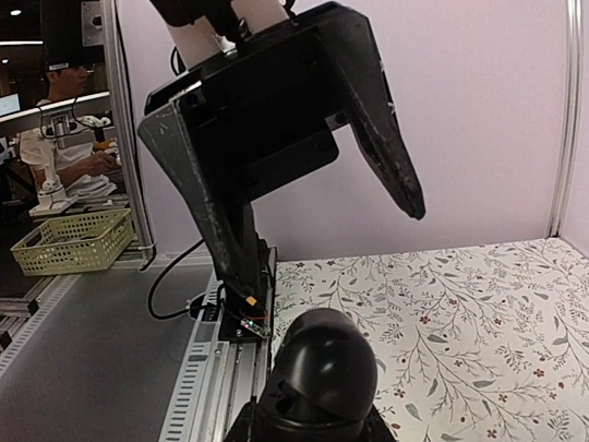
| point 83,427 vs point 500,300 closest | point 83,427 |
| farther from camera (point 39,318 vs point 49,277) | point 49,277 |
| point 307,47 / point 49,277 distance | 0.90 metres |
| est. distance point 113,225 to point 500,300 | 0.84 metres |
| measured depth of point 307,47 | 0.14 metres |
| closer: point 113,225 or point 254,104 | point 254,104 |
